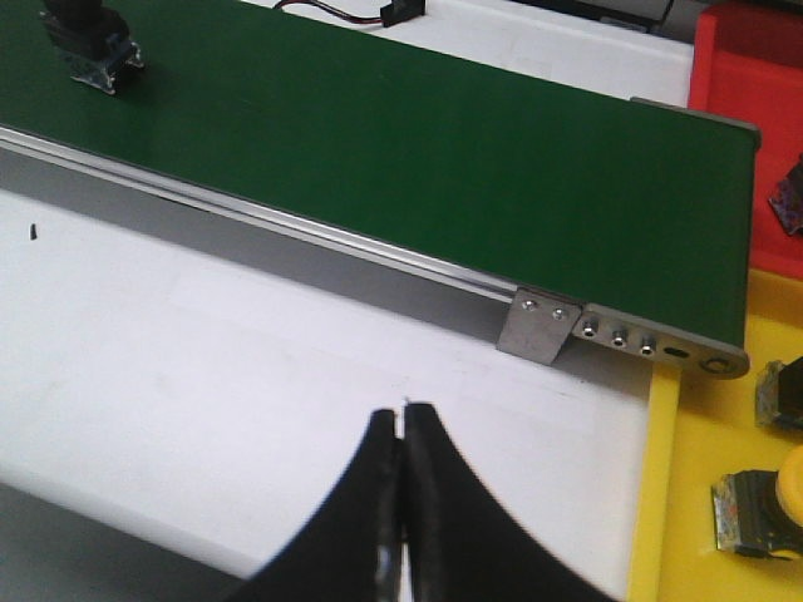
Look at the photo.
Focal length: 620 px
Which direction in the picture, right or left, would the yellow button seen at (791, 475) travel if it were pushed directly toward the gripper?
Left.
Suppose the planner flips the frame vertically. Which side, left or right, holds the yellow tray seen at (704, 435)?
Right.
Would you be wrong to say the yellow button seen at (791, 475) is in neither the centre nor the right of the picture?
Yes.
